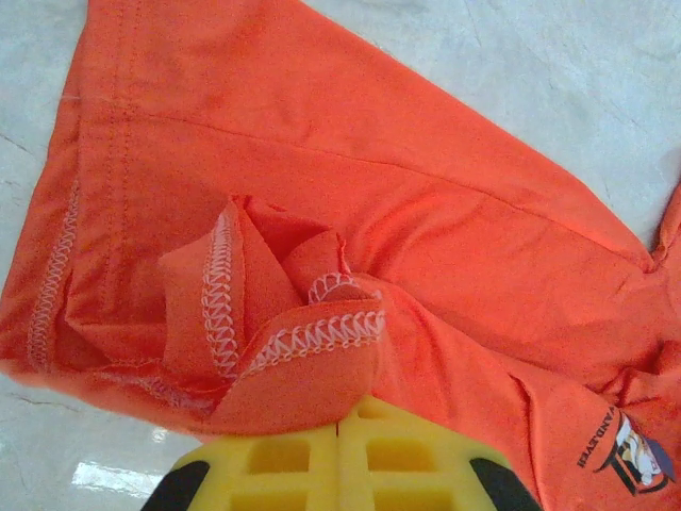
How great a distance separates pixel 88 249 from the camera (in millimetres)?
168

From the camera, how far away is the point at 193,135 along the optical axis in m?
0.185

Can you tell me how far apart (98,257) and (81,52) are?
8.3cm

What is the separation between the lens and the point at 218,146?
0.624 ft

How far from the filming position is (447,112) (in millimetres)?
238

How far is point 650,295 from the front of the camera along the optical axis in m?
0.326

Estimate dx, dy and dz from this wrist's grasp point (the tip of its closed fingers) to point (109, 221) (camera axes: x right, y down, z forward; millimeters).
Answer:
(-94, -50, 79)

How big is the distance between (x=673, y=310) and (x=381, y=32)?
324 millimetres

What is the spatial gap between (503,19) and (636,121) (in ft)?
0.462

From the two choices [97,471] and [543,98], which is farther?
[543,98]

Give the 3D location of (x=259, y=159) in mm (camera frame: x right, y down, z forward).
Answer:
(-36, -46, 198)

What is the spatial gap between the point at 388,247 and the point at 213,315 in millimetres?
136

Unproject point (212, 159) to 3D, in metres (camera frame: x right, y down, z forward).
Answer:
(-0.056, -0.044, 0.189)

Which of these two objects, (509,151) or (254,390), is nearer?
(254,390)

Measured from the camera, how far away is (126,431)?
18.4 centimetres

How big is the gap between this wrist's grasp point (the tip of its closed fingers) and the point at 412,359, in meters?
0.140

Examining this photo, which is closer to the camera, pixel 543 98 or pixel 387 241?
pixel 387 241

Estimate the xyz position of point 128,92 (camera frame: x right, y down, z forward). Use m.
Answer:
(-0.087, -0.069, 0.174)

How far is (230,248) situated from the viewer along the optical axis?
0.403 feet

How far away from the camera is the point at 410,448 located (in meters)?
0.071

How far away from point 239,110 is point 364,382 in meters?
0.154

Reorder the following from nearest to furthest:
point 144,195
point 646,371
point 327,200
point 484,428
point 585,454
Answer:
point 144,195 < point 327,200 < point 484,428 < point 585,454 < point 646,371

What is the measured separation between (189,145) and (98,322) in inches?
3.32

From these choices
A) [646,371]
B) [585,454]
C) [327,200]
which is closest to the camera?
[327,200]

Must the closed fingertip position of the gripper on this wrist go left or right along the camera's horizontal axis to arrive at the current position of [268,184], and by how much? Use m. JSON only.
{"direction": "left", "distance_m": 0.032}

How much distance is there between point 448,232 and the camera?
0.805 feet

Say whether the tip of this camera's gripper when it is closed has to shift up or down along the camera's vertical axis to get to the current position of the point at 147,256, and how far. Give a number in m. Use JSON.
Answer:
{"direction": "up", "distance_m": 0.036}
